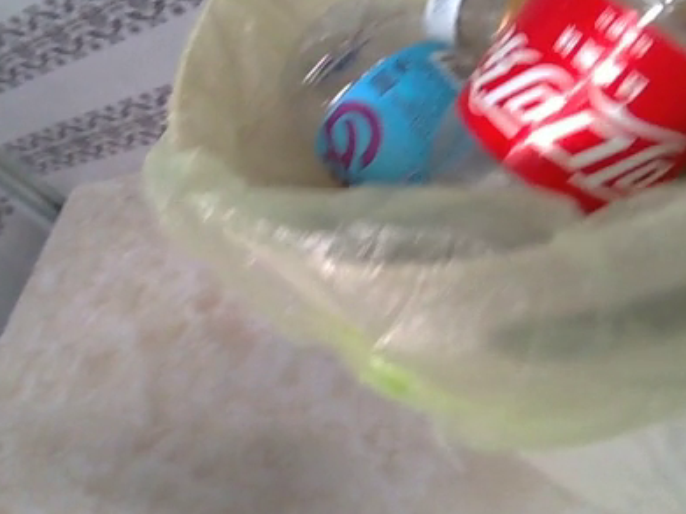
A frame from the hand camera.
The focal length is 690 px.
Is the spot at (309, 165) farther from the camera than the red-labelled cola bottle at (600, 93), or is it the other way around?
The spot at (309, 165)
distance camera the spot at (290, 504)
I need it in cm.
Roughly 48.9 centimetres
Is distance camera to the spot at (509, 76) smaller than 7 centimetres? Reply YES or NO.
NO
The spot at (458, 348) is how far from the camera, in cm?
Roughly 15.8 centimetres
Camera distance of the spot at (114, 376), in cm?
Roughly 67.5 centimetres
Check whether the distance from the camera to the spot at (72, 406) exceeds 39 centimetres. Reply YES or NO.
YES
